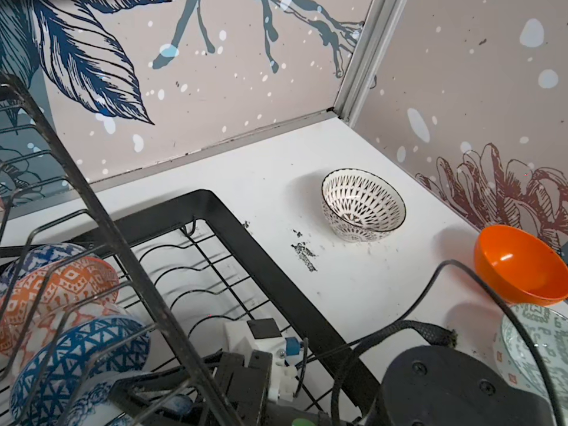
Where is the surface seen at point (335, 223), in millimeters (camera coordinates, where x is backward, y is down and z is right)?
(-551, 13, 63)

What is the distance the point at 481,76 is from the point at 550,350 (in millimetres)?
380

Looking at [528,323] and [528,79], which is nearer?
[528,323]

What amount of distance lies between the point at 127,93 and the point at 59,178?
14.7 centimetres

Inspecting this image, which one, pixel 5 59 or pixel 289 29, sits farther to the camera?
pixel 289 29

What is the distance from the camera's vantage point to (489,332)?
1.793ft

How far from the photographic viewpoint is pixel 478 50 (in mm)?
672

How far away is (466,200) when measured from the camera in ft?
2.493

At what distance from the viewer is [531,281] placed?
0.588 meters

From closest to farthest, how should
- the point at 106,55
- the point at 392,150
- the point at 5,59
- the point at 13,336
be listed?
the point at 13,336 → the point at 5,59 → the point at 106,55 → the point at 392,150

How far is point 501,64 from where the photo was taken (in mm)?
655

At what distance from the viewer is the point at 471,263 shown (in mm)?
624

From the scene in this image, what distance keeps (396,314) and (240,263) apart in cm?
20.4

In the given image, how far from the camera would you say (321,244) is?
0.570 meters

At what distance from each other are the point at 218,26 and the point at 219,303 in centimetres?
36.5

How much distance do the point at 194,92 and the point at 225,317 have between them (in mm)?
341

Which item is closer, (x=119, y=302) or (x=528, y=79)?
(x=119, y=302)

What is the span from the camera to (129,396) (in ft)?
0.785

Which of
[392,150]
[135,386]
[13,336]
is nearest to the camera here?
[135,386]

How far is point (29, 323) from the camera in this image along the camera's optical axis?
0.932 ft

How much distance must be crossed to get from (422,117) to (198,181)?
0.427 m

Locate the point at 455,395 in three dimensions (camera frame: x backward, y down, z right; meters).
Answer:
(-0.184, 0.073, 0.071)

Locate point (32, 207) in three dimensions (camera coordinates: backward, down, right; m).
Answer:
(-0.499, -0.007, -0.350)
